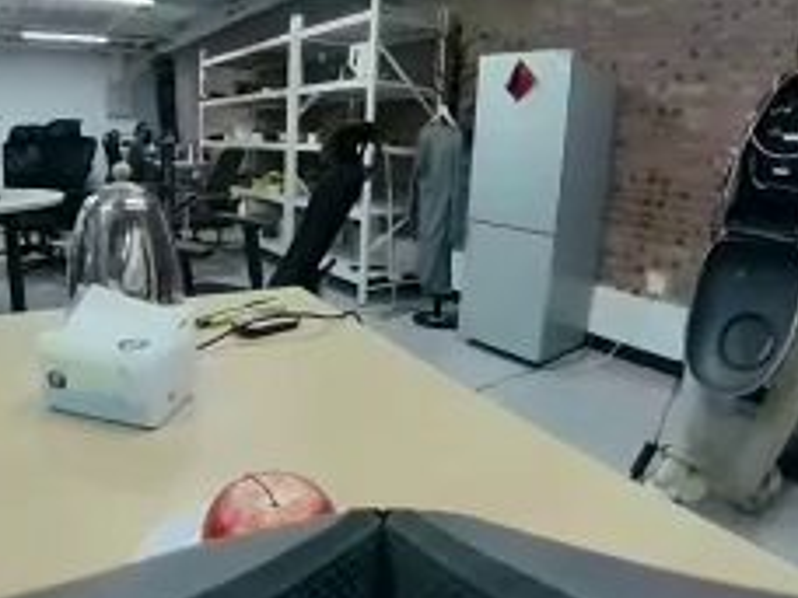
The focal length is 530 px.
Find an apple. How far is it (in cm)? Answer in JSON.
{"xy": [264, 505], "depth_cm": 26.7}
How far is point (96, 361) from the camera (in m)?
0.46
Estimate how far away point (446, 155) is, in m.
2.90
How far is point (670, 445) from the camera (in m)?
1.51
